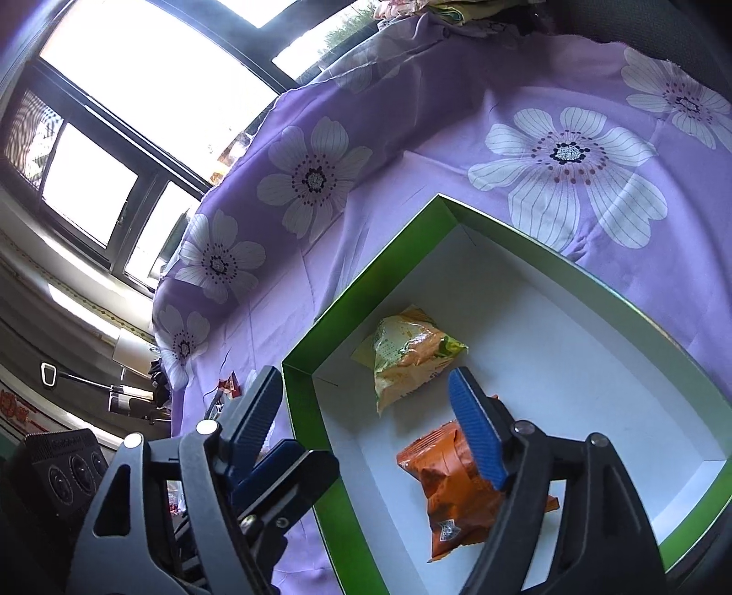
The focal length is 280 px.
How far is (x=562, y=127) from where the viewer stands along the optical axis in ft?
0.759

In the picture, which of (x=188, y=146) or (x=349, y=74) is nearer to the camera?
(x=349, y=74)

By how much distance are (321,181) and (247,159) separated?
0.522 ft

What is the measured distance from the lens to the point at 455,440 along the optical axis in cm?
13.3

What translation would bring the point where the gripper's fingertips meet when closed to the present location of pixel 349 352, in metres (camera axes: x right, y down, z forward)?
(-0.018, 0.013, 0.125)

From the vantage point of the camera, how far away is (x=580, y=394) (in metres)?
0.128

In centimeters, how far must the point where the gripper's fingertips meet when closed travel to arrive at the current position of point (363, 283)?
10.5

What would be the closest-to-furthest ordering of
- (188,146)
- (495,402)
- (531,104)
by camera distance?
(495,402) → (531,104) → (188,146)

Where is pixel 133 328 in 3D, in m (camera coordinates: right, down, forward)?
(-1.242, 0.162, 1.102)

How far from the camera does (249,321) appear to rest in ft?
1.656

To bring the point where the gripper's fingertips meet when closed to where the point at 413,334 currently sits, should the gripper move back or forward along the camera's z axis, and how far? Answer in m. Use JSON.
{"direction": "forward", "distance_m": 0.075}

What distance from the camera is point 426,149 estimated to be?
0.368 m

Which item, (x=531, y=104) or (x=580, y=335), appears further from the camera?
(x=531, y=104)

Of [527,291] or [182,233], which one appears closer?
[527,291]

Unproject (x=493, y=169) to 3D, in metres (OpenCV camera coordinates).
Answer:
(0.139, -0.142, 0.264)

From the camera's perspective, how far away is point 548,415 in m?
0.137

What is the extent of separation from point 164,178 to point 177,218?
0.742 ft

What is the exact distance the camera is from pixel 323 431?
0.203 m

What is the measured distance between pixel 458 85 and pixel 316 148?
0.287 m

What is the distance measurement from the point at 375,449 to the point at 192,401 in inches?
21.03

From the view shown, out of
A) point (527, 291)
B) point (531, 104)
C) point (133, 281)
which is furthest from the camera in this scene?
point (133, 281)

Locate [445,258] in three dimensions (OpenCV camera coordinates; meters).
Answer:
(0.066, -0.034, 0.231)

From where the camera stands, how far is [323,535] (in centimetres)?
11.8

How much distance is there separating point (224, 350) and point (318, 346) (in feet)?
1.281

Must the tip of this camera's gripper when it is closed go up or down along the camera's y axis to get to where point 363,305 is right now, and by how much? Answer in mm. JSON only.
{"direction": "up", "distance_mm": 30}

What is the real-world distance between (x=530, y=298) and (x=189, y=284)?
26.97 inches

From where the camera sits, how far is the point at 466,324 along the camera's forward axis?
210 millimetres
